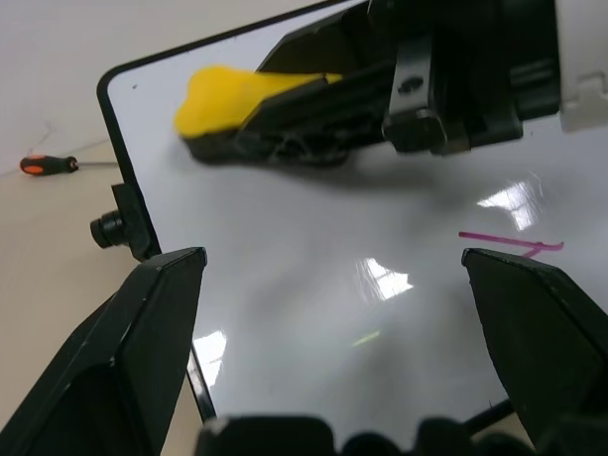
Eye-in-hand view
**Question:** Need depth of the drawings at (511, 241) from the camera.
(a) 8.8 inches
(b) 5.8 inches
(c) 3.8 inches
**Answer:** (b) 5.8 inches

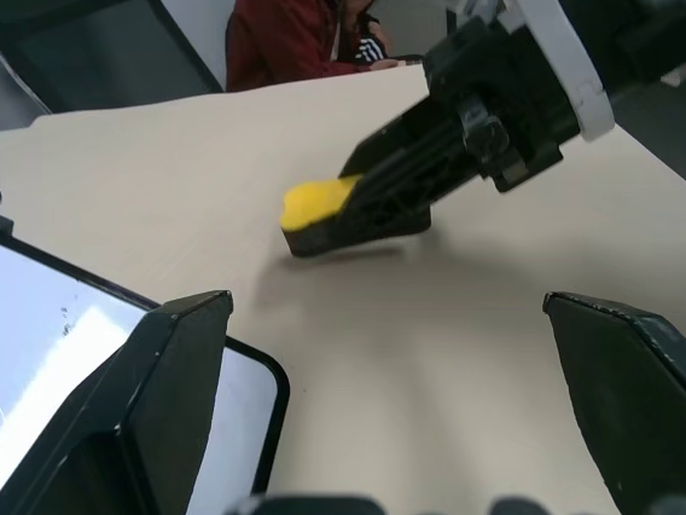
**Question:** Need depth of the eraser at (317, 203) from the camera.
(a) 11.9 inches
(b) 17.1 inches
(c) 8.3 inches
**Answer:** (c) 8.3 inches

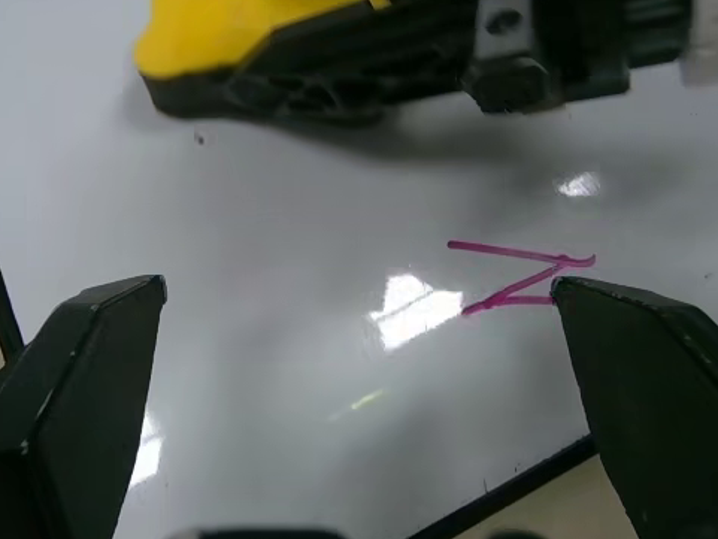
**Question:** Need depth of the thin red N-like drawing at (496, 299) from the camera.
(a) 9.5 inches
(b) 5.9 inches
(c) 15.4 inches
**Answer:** (b) 5.9 inches

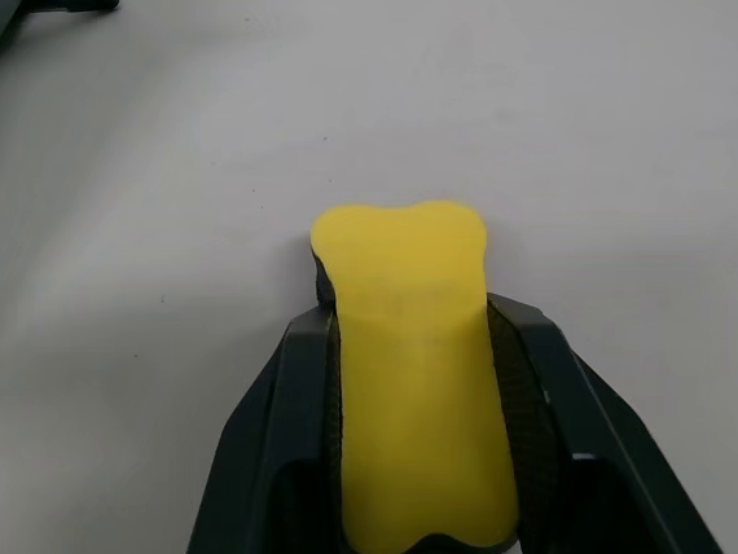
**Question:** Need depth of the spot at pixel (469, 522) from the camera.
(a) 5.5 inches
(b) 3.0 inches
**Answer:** (b) 3.0 inches

